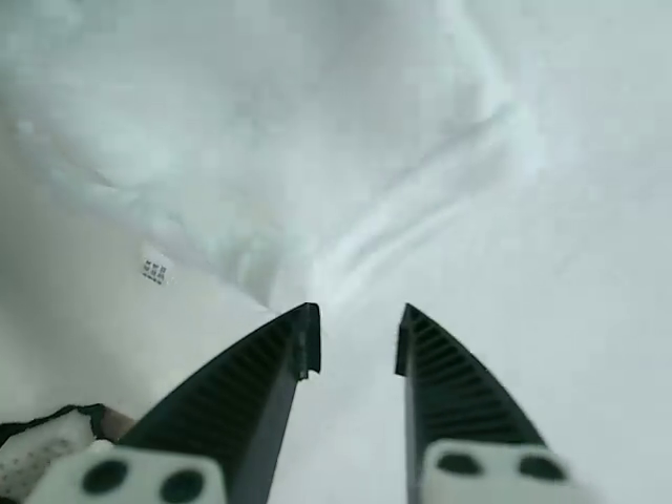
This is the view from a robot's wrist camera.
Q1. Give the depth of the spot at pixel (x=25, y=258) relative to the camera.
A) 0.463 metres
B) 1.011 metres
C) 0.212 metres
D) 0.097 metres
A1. C

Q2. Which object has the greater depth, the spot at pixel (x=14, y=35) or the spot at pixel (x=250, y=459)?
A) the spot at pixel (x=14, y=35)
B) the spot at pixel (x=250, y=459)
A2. A

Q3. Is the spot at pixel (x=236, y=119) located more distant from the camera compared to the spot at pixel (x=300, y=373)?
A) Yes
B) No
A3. A

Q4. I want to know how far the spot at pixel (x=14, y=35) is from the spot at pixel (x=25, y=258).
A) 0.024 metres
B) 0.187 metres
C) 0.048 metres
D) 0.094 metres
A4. D

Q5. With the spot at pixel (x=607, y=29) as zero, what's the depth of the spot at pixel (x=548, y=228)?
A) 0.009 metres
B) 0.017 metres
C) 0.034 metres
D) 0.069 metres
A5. C

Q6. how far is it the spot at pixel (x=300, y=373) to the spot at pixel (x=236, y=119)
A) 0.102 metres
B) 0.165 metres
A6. A

